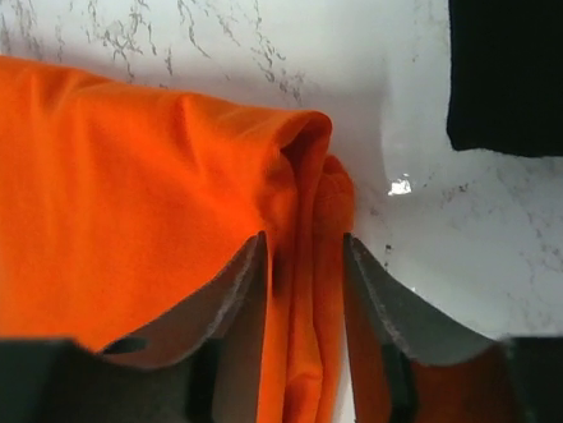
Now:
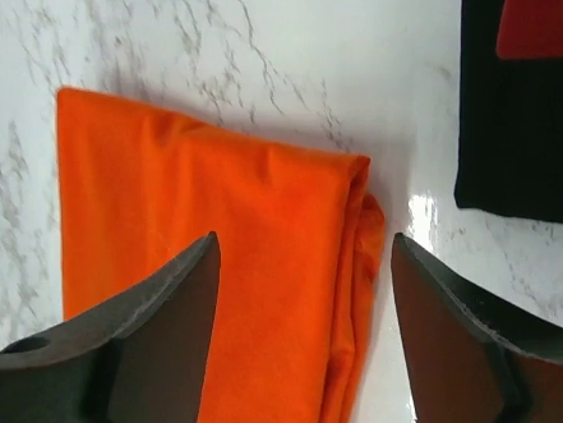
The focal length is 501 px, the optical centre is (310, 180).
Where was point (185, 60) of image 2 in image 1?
[82, 4]
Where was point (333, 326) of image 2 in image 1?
[293, 338]
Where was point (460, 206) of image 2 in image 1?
[457, 148]
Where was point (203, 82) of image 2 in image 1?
[106, 29]
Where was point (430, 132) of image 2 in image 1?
[407, 51]
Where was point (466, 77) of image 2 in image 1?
out of view
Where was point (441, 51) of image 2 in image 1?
out of view
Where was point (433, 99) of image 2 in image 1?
[407, 3]
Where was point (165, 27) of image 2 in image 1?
out of view
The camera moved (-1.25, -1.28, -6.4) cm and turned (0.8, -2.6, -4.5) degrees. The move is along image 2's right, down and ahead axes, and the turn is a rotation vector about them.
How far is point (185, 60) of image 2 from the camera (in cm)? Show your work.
Same point in image 1: (82, 4)
Lens distortion: small
Corrected for the turn = (82, 4) rotated by (-0.8, 2.6, 4.5) degrees = (124, -1)
Shift in x = 124 - 185 = -61 px
Pixels from centre = 124 - 310 = -186 px
Depth = (focal length * move right - pixels from centre * move ahead) / shift = (501 * (-1.25) - (-186) * (-6.4)) / (-61) = (-626.25 - 1190.4) / (-61) = -1816.65 / (-61) = 29.8 cm
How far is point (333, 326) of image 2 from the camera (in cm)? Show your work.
Same point in image 1: (293, 338)
Lens distortion: small
Corrected for the turn = (293, 338) rotated by (-0.8, 2.6, 4.5) degrees = (303, 345)
Shift in x = 303 - 333 = -30 px
Pixels from centre = 303 - 310 = -7 px
Depth = (focal length * move right - pixels from centre * move ahead) / shift = (501 * (-1.25) - (-7) * (-6.4)) / (-30) = (-626.25 - 44.8) / (-30) = -671.05 / (-30) = 22.4 cm
